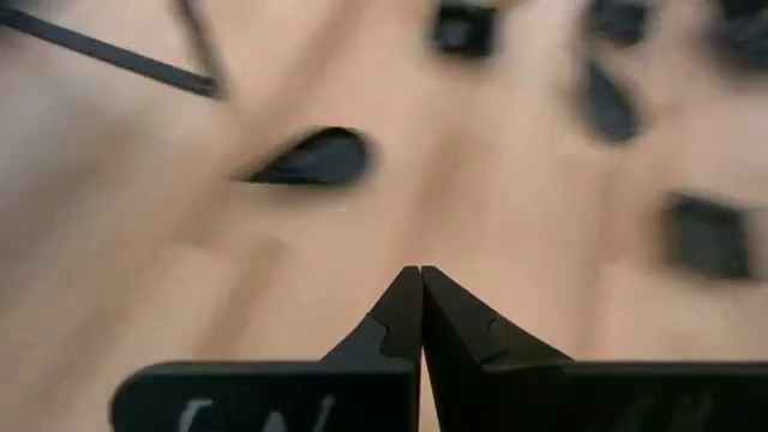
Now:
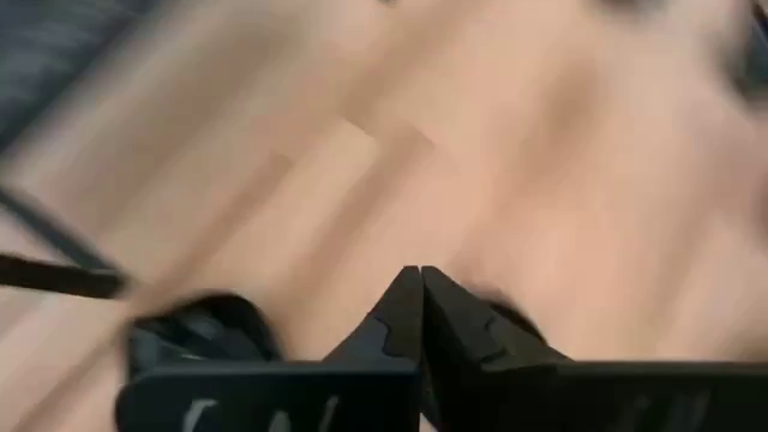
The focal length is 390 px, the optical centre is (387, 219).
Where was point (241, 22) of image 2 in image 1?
[44, 156]
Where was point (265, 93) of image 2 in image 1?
[81, 235]
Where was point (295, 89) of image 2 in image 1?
[119, 223]
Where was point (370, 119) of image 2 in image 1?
[214, 239]
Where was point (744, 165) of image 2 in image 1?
[619, 198]
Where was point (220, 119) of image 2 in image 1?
[19, 282]
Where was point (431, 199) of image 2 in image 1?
[300, 319]
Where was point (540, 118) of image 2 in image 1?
[408, 195]
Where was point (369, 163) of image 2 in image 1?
[219, 294]
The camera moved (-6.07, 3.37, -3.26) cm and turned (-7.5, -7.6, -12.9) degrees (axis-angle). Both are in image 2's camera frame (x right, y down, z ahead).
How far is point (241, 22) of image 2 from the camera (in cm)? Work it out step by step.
Same point in image 1: (44, 156)
Lens distortion: small
With the camera's turn undone = (44, 156) rotated by (7.5, 7.6, 12.9) degrees = (141, 45)
Disparity in x = 141 - 241 = -100 px
Pixels from centre = 141 - 387 = -246 px
Depth = (focal length * move right - pixels from centre * move ahead) / disparity = (390 * (-6.07) - (-246) * (-3.26)) / (-100) = (-2367.3 - 801.96) / (-100) = -3169.26 / (-100) = 31.7 cm
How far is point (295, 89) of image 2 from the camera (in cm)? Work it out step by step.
Same point in image 1: (119, 223)
Lens distortion: small
With the camera's turn undone = (119, 223) rotated by (7.5, 7.6, 12.9) degrees = (196, 123)
Disparity in x = 196 - 295 = -99 px
Pixels from centre = 196 - 387 = -191 px
Depth = (focal length * move right - pixels from centre * move ahead) / disparity = (390 * (-6.07) - (-191) * (-3.26)) / (-99) = (-2367.3 - 622.66) / (-99) = -2989.96 / (-99) = 30.2 cm
